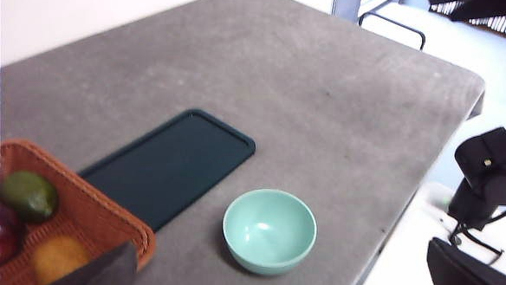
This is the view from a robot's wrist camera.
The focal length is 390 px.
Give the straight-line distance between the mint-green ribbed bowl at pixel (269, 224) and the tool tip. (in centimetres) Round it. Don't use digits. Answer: forty-four centimetres
